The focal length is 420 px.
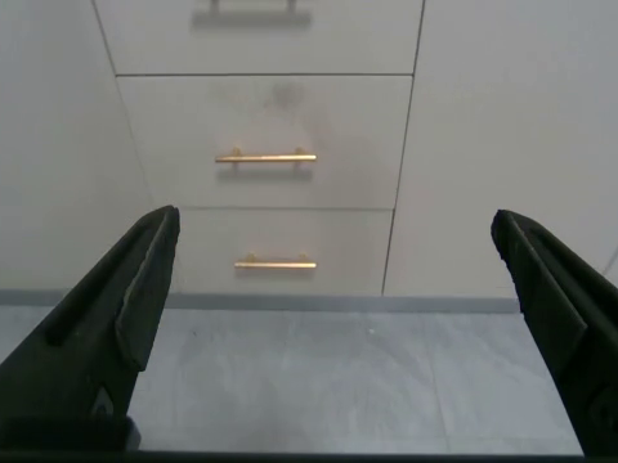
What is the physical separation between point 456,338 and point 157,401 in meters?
0.631

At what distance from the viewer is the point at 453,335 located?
91.1cm

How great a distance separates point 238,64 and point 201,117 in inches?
4.07

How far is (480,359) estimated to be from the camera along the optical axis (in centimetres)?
87.2

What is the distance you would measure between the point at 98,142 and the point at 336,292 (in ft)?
1.760

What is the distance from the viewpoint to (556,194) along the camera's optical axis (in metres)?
0.717

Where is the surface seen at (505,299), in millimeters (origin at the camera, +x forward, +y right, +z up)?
(904, 423, -146)

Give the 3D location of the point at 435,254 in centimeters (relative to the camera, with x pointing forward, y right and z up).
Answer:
(81.7, 24.6, -4.4)

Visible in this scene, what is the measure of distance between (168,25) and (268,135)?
0.204 meters

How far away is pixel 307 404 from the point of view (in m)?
0.817

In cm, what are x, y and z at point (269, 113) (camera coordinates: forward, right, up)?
(63.4, -6.0, 17.8)

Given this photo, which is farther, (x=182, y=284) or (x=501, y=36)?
(x=182, y=284)

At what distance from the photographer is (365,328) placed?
928 mm

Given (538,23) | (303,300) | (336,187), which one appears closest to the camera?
(538,23)

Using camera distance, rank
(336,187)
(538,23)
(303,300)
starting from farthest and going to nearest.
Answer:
1. (303,300)
2. (336,187)
3. (538,23)

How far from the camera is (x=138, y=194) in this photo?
74.8 centimetres

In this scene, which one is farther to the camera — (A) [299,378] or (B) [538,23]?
(A) [299,378]

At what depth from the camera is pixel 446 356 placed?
2.879ft

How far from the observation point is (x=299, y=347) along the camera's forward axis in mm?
899

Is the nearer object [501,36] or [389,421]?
[501,36]

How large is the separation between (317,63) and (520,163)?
36.7 centimetres

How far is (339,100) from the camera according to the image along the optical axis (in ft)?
2.025

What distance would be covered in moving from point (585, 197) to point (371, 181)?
1.224ft
